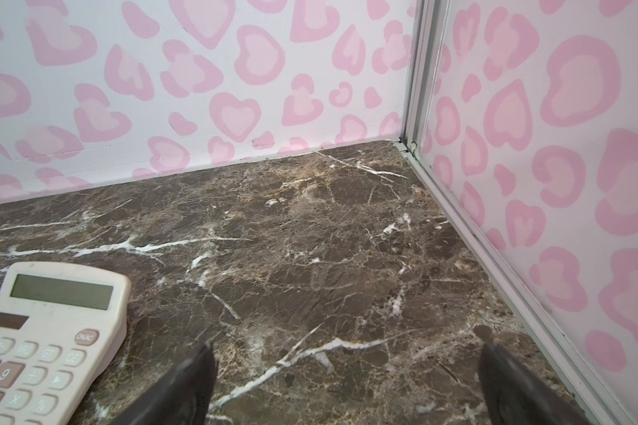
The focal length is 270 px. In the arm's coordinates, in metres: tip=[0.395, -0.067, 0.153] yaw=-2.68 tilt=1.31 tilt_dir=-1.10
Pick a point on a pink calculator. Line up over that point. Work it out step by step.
Pink calculator: pixel (33, 351)
Going straight down, the gripper lands: below the image
Error right in the image: about -0.244 m
Error up in the image: about 0.053 m
Image right, in the arm's axes = (cos(yaw), sin(yaw)) = (cos(-2.68), sin(-2.68)) = (-0.895, -0.445)
Image up, in the arm's axes = (-sin(yaw), cos(yaw)) = (0.445, -0.895)
Move = error right * image right + error up * image up = -0.244 * (-0.895, -0.445) + 0.053 * (0.445, -0.895) = (0.242, 0.061) m
New position = tip + move = (0.395, -0.067) + (0.242, 0.061) = (0.637, -0.006) m
Length of the move = sqrt(0.242^2 + 0.061^2) = 0.250 m
Lined up to begin with (within 0.02 m)? 0.250 >= 0.02, so no
